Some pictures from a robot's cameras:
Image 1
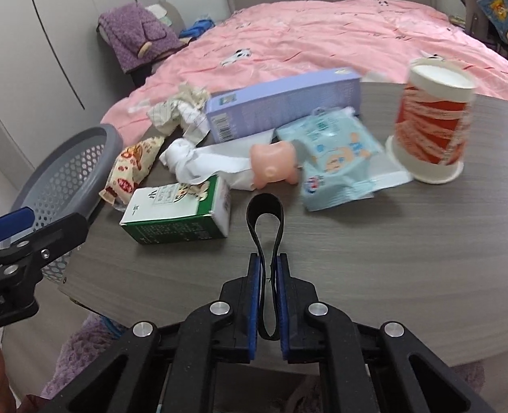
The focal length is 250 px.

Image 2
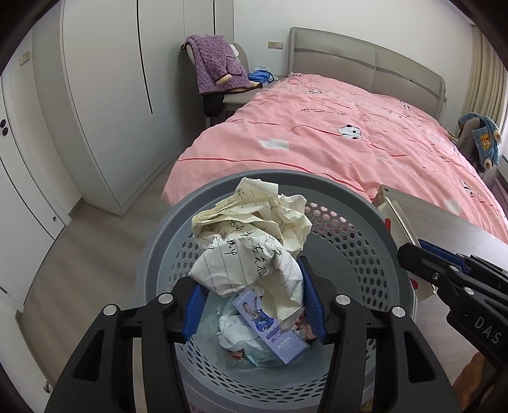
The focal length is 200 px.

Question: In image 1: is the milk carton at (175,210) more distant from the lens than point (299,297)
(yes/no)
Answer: Yes.

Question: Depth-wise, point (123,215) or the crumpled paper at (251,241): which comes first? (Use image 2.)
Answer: The crumpled paper at (251,241) is in front.

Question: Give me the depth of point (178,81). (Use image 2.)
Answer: The camera is 112 centimeters from point (178,81).

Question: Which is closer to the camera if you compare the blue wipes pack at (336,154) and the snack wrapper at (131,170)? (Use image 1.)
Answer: The blue wipes pack sits closer.

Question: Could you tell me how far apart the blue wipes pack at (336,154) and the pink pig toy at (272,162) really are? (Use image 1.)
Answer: About 5 centimeters.

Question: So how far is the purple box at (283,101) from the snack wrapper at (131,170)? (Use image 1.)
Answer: roughly 15 centimeters

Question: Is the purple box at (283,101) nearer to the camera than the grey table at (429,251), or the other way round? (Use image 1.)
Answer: Going with the grey table.

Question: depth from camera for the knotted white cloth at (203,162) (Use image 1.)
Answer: Maybe 19 centimeters.

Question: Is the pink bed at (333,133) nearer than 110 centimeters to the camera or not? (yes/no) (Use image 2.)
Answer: Yes.

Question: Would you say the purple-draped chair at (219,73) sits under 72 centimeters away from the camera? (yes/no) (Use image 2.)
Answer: No.

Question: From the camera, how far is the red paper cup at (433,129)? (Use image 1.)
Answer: Its depth is about 13 centimeters.

